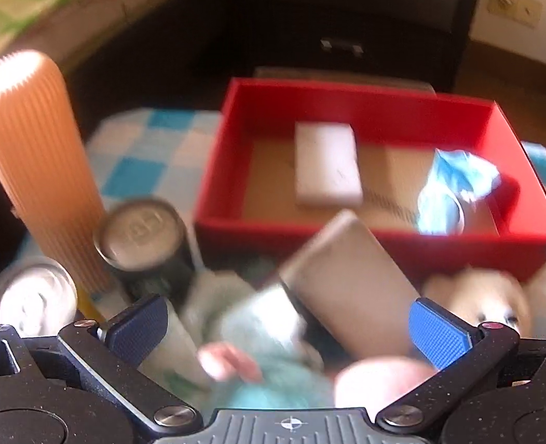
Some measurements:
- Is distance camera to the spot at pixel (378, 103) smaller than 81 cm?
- yes
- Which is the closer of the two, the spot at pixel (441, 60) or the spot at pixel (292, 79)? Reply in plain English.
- The spot at pixel (292, 79) is in front.
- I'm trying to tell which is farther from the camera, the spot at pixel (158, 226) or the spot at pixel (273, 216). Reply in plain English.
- Probably the spot at pixel (273, 216).
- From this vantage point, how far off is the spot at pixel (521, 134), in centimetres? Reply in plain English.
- Close to 85.0 cm.
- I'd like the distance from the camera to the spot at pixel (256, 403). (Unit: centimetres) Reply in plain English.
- 16.8 cm or so.
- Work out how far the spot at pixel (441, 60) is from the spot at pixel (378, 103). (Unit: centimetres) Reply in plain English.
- Best guess: 48.6 cm.
